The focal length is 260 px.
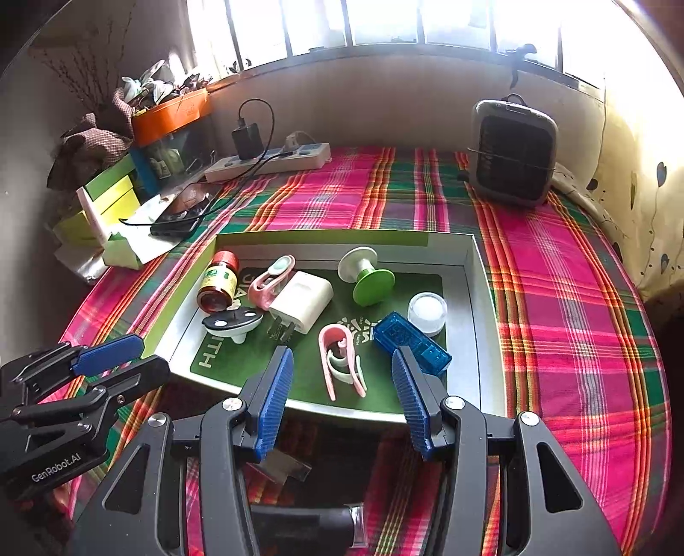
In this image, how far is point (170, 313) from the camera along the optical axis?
186 mm

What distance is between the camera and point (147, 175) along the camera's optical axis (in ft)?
1.597

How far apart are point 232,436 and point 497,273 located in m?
0.232

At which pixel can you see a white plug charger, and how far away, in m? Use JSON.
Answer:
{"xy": [302, 302], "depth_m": 0.185}

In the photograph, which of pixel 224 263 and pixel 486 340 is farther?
pixel 224 263

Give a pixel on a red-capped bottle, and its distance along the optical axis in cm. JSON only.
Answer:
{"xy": [218, 282], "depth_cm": 19.7}

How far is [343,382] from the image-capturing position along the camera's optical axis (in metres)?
0.161

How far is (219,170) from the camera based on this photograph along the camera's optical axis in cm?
44.3

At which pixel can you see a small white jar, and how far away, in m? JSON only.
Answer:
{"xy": [428, 312], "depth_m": 0.168}

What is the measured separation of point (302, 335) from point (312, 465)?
0.306 ft

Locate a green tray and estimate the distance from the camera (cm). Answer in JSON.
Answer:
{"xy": [325, 238], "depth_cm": 22.2}

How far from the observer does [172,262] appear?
0.936 ft

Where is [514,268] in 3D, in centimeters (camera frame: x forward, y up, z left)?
(20.7, 1.8, -16.3)

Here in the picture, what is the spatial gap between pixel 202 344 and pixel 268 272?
0.082 m

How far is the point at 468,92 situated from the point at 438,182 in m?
0.228

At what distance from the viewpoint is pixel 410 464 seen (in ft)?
0.395

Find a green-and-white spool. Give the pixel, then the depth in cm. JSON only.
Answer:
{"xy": [366, 276], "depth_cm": 17.7}

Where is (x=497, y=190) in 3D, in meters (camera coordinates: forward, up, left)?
(0.278, 0.124, -0.203)

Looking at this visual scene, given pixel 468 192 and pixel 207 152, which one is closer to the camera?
pixel 468 192

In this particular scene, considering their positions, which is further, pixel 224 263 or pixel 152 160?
pixel 152 160

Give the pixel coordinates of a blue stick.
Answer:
(413, 342)

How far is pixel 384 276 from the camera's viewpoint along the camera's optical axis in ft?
0.598

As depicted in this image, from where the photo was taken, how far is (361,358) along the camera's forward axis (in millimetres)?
171
